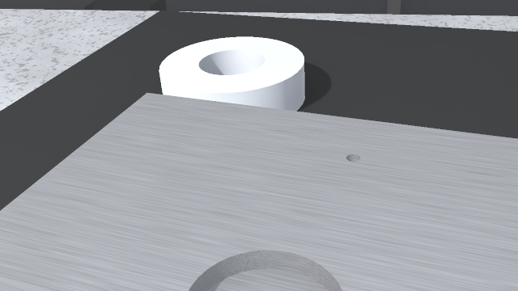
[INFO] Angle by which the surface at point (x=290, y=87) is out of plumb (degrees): 0
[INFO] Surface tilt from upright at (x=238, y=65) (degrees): 0
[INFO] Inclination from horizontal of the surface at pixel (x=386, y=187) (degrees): 0
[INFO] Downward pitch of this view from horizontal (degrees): 31
